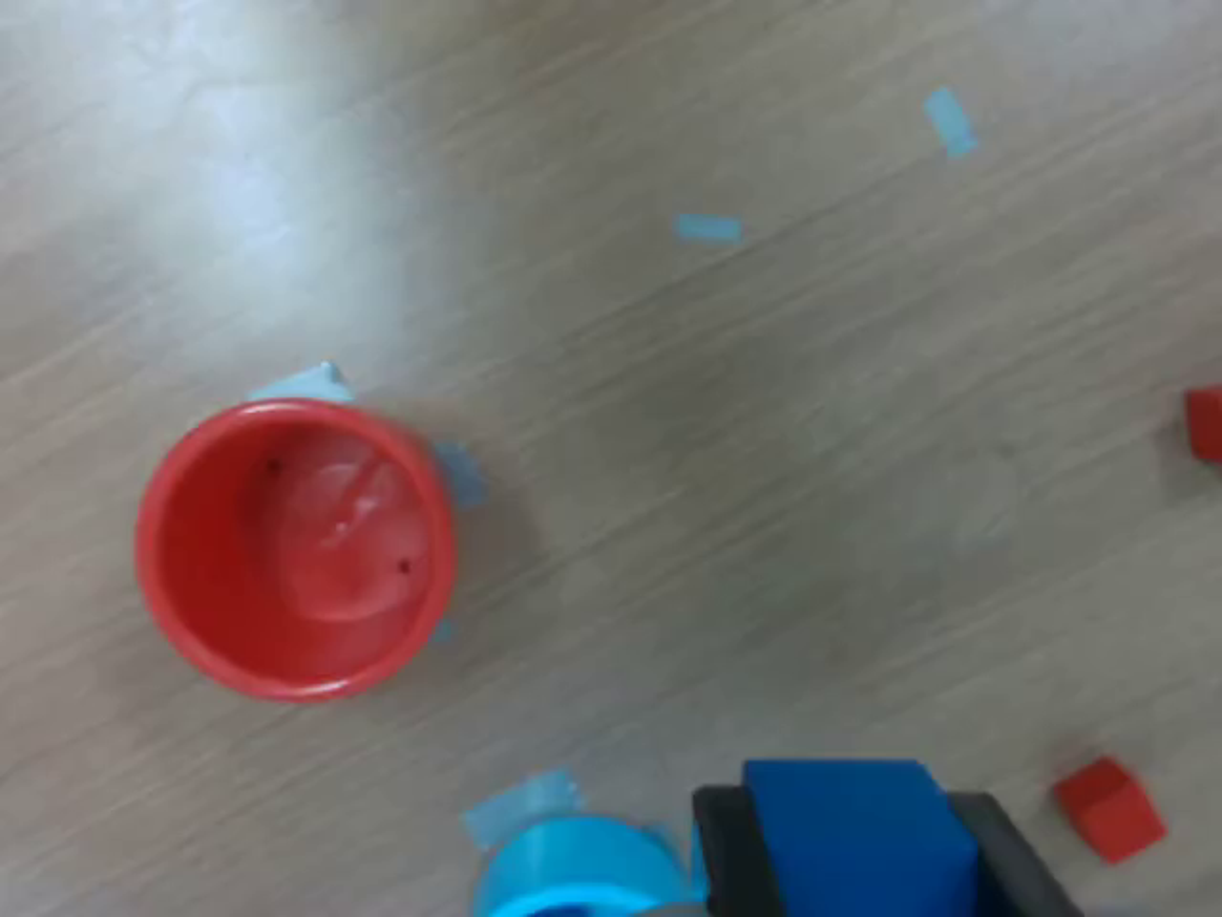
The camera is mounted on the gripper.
<question>What distance is the red cup from the camera at?</question>
<answer>42.4 centimetres.</answer>
<question>How wide must the gripper open to fit around the small red cube at pixel (1104, 803)?</question>
<answer>2.7 centimetres.</answer>
<question>How much is the width of the red cup?</question>
<answer>9.5 centimetres.</answer>
<question>Estimate, in the real 3D scene, the distance from the small red cube at pixel (1104, 803) to the red cup at pixel (294, 535).</question>
<answer>30.9 centimetres.</answer>
